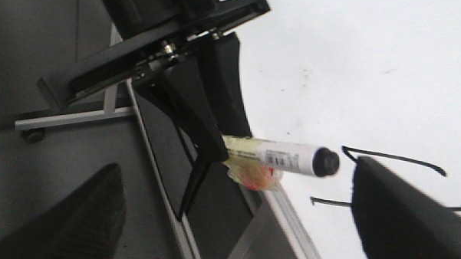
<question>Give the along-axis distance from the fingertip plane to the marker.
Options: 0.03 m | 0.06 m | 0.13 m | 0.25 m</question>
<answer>0.06 m</answer>
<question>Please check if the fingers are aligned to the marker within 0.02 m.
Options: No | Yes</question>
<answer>No</answer>
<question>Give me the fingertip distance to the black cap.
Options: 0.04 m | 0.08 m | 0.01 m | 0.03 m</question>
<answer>0.08 m</answer>
